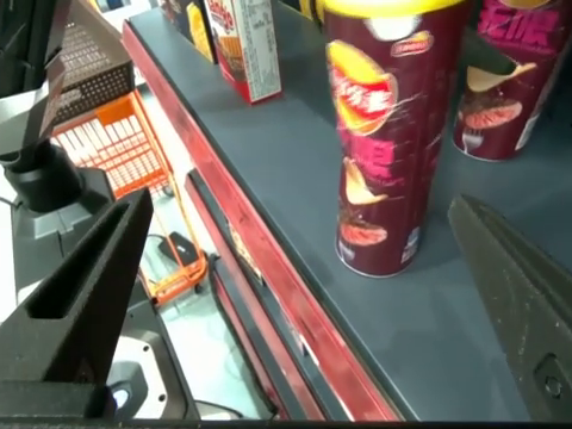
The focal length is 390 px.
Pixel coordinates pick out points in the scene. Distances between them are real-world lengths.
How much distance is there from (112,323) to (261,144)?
1.172 feet

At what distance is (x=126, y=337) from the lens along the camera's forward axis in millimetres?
436

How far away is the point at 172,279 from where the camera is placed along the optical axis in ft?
4.246

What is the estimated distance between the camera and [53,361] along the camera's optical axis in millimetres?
67

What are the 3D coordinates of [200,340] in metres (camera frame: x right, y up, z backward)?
(-0.262, -0.384, -1.189)

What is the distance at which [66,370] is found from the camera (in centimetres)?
7.1

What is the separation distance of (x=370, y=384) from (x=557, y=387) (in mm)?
204

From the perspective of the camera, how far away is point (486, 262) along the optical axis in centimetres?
10.2

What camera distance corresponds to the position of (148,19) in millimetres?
727

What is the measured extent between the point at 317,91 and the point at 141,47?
36.4 cm

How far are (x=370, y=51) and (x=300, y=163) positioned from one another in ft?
0.791

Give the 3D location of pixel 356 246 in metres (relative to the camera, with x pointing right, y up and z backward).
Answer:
(0.052, -0.023, -0.292)

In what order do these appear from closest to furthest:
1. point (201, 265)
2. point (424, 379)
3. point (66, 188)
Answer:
point (424, 379), point (66, 188), point (201, 265)

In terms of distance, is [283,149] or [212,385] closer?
[283,149]

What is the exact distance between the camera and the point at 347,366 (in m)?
0.283

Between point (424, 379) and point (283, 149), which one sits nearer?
point (424, 379)

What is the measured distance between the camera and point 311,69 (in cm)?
52.5

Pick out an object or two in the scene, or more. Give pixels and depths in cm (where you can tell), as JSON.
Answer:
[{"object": "shelf", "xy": [255, 179], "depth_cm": 39.9}, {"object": "wafer box", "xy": [255, 48], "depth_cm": 44.0}, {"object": "orange cart", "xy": [117, 136]}]
